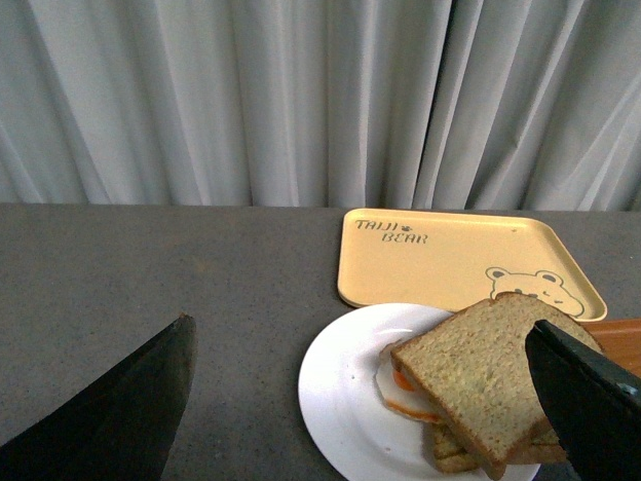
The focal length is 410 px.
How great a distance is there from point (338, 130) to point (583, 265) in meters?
0.391

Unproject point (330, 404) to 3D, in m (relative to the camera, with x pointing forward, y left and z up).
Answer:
(0.338, -0.008, -0.136)

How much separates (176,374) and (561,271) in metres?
0.567

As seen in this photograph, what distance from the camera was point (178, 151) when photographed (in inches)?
24.47

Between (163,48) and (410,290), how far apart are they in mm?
442

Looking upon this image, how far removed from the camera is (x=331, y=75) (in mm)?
572

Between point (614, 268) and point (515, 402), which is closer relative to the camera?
point (515, 402)

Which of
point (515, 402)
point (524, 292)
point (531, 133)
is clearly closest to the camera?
point (515, 402)

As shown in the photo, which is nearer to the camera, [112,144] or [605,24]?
[605,24]

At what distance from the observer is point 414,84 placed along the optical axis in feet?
1.880

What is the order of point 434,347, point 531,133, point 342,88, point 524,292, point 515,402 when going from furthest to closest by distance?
1. point 531,133
2. point 342,88
3. point 524,292
4. point 434,347
5. point 515,402

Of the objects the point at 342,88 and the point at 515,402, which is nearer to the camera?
the point at 515,402

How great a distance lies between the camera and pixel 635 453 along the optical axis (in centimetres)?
6.9

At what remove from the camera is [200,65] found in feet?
1.900

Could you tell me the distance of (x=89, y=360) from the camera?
404mm

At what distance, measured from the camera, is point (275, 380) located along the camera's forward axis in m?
0.382

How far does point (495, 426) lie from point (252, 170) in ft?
1.650

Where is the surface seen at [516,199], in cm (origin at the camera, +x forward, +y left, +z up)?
(71.9, -34.5, 7.2)

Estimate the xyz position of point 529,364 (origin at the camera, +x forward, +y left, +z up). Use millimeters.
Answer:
(100, -51, -30)

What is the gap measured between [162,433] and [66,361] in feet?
1.296

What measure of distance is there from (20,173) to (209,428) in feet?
1.846

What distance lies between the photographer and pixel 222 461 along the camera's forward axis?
1.032 feet

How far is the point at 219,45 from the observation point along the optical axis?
1.863ft
